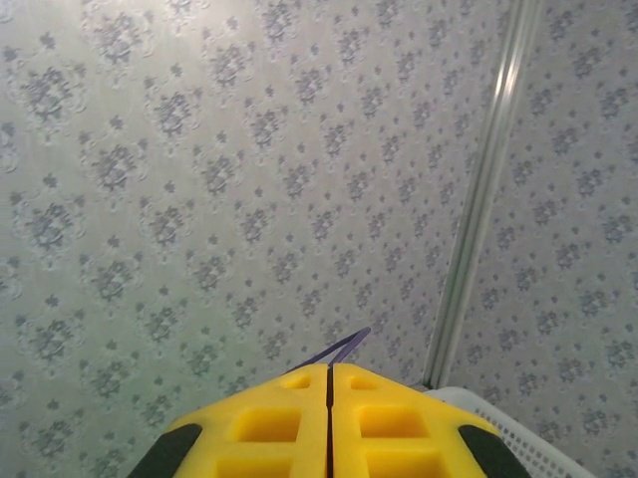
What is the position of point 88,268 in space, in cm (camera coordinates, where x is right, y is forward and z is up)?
(-26.0, 42.8, -3.2)

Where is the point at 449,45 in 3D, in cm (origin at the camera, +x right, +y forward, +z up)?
(21.2, 65.7, 32.9)

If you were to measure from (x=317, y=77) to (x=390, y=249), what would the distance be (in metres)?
0.326

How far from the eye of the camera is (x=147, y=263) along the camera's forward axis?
1.524 ft

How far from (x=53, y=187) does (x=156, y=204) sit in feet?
0.329

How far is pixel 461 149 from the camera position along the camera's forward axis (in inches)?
29.58

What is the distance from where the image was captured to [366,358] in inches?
29.88

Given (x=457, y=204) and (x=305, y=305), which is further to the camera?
(x=457, y=204)

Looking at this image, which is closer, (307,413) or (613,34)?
(307,413)

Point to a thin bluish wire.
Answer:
(353, 342)

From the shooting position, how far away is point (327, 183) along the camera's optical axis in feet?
1.932

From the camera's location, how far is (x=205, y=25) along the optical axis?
43.1 centimetres

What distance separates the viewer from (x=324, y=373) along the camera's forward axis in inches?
3.26

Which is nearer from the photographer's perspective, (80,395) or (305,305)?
(80,395)

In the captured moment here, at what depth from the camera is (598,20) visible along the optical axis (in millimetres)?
635

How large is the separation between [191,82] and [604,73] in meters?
0.643

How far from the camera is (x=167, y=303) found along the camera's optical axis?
0.493m
